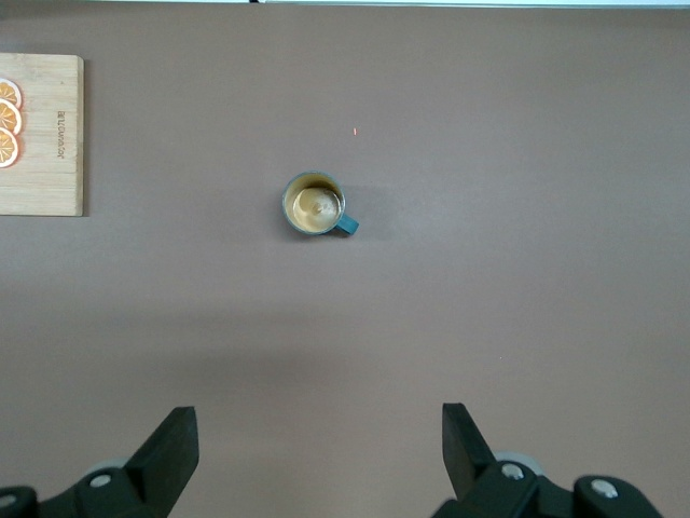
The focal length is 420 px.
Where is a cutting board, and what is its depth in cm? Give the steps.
Pixel: (41, 183)
Opposite edges: (41, 55), (41, 215)
Size in the image = 215 - 55 = 160 px
Physical size ≈ 23.8 cm
Depth = focal length · physical size / size in the image = 420 · 23.8 / 160 = 62.5 cm
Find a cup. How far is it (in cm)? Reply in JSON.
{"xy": [313, 196], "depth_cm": 63.6}
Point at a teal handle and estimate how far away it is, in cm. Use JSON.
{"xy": [348, 226], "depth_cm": 61.6}
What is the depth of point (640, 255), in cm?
64.4
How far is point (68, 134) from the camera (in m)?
0.619
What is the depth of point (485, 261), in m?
0.642
